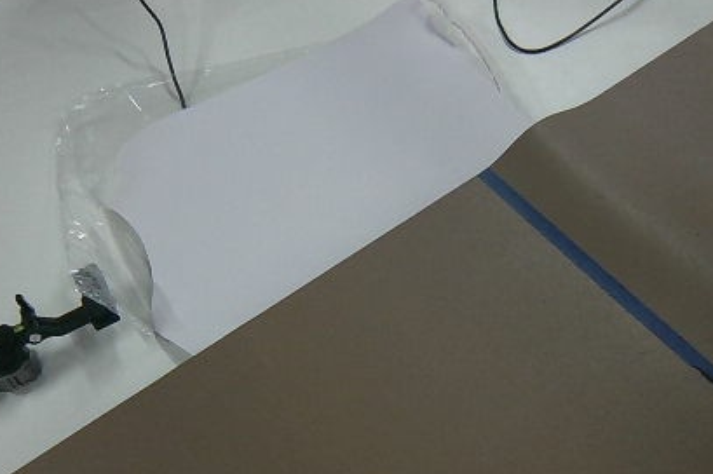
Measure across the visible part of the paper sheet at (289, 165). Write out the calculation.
True size: about 34.0 cm
Endpoints: (148, 254), (470, 52)
Size in pixels = sqrt((470 - 148)^2 + (254 - 52)^2) = 380 px
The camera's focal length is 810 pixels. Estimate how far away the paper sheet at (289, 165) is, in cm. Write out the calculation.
Depth = focal length * true size / size in pixels = 810 * 34.0 / 380 = 72.5 cm
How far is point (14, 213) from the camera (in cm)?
72.6
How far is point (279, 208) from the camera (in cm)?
68.0
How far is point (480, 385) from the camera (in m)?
0.463
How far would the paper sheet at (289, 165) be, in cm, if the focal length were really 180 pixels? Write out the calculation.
Depth = focal length * true size / size in pixels = 180 * 34.0 / 380 = 16.1 cm
